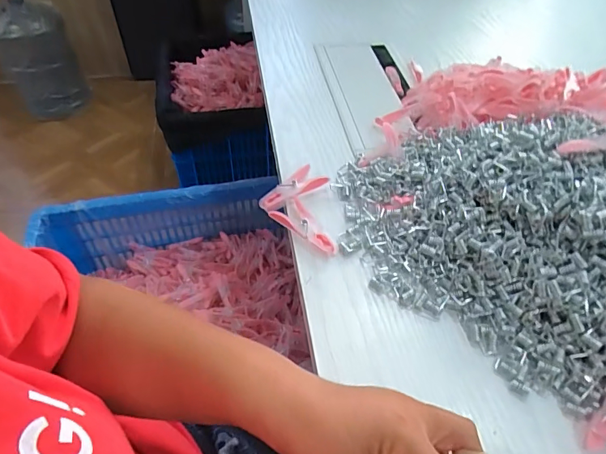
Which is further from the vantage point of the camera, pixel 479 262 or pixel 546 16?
pixel 546 16

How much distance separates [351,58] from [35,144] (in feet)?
5.374

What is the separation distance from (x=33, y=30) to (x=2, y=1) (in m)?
0.193

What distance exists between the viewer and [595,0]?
1144 millimetres

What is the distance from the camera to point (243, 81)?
4.062 ft

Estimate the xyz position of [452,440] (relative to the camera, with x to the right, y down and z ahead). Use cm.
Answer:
(8.8, 12.5, 25.0)

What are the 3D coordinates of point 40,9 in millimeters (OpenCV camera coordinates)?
(-1021, -845, 1661)

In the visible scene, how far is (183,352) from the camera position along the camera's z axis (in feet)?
0.942

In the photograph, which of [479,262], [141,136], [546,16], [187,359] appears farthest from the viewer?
[141,136]

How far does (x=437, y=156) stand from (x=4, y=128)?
6.619 feet

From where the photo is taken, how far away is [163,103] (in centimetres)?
119.5

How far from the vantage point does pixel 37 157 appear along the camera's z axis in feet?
5.794

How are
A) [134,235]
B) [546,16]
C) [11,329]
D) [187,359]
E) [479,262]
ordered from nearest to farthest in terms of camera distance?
[11,329] < [187,359] < [479,262] < [134,235] < [546,16]

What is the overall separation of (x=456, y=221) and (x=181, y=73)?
1174 mm

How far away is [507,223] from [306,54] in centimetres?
41.8

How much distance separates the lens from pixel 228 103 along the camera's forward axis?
122.1 cm

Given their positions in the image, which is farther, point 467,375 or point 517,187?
point 517,187

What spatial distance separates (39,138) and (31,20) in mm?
453

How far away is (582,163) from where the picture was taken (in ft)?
1.251

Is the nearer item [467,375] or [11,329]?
[11,329]

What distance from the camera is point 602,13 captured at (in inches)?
45.17

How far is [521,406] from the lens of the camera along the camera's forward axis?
0.327m

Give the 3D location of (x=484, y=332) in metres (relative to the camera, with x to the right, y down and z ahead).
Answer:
(0.154, 0.089, 0.361)
